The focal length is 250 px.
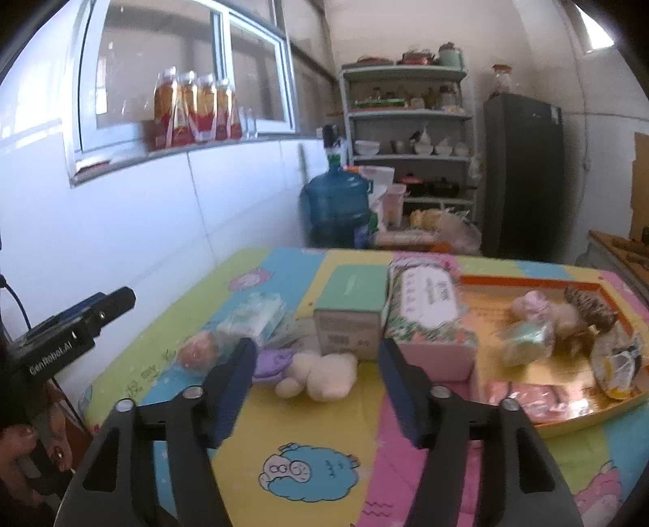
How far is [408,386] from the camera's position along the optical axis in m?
0.08

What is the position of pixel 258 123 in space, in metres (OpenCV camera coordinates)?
(-0.229, -0.583, 0.797)

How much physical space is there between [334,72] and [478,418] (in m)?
2.41

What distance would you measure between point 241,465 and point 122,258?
34.2cm

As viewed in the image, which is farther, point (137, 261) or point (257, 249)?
point (257, 249)

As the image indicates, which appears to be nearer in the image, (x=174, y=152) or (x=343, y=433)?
(x=343, y=433)

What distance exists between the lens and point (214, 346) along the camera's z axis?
24.5 cm

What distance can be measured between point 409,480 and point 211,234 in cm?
54.8

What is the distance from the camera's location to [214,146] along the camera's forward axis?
48.3 cm

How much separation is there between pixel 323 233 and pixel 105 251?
86.1 cm

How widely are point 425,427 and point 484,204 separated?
2339 mm

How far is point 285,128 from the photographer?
3.324 ft

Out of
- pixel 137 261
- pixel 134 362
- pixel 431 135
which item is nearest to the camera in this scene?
pixel 134 362

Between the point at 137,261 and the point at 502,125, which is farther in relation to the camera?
the point at 502,125

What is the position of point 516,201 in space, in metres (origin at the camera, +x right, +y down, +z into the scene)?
(1.419, -0.546, 1.327)

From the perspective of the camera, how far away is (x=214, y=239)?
52.5 cm

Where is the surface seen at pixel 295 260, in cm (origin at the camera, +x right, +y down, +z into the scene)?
(-4.7, -3.2, 48.4)

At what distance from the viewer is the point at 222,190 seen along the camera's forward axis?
0.54m

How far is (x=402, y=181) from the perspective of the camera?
5.824ft

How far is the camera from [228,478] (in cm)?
14.4

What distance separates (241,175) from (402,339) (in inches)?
23.15

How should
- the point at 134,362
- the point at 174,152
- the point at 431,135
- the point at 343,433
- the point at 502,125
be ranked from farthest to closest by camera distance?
1. the point at 431,135
2. the point at 502,125
3. the point at 174,152
4. the point at 134,362
5. the point at 343,433

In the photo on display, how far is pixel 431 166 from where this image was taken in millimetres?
1830
